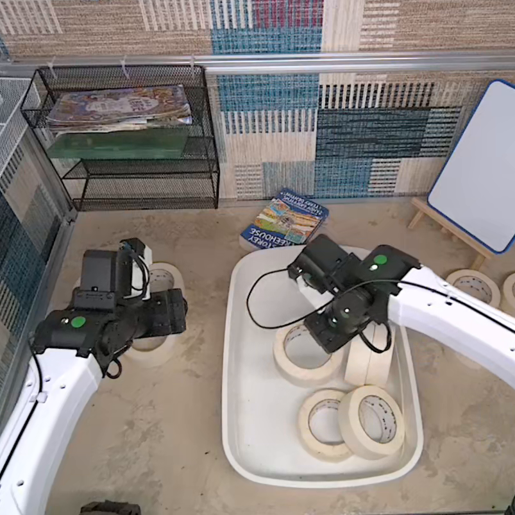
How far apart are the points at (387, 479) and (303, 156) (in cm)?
73.1
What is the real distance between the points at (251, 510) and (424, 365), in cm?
41.5
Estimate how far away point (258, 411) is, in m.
0.879
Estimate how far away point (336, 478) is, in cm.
81.9
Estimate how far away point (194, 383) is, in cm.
93.6
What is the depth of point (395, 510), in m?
0.790
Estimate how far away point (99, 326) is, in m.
0.537
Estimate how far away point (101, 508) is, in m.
0.660
